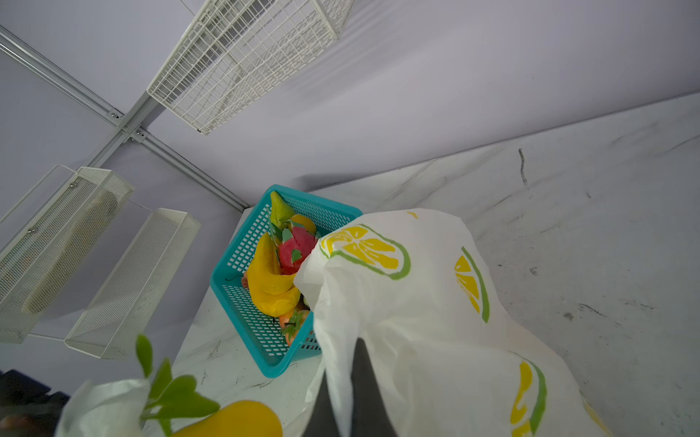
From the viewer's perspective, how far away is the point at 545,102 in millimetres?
380

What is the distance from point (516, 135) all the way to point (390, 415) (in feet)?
1.600

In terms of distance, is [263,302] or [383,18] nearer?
[383,18]

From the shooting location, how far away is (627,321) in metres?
0.246

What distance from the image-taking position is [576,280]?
284 millimetres

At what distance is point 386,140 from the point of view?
51.4 centimetres

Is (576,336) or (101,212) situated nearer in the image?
(576,336)

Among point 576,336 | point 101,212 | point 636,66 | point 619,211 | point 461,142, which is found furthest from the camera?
point 101,212

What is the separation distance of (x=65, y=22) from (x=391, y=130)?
2.153 ft

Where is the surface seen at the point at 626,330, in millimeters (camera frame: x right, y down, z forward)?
(281, 112, 244)

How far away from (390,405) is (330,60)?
0.441 metres

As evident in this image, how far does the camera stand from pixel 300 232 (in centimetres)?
48.5

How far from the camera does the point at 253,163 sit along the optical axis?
700 millimetres

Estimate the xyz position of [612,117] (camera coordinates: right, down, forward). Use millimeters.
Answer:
(380, -125, 347)

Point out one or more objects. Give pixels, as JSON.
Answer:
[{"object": "teal basket", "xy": [242, 295]}]

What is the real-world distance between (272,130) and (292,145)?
0.183 ft

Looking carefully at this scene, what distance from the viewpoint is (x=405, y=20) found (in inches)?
13.28

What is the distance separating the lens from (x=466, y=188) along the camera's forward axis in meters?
0.423
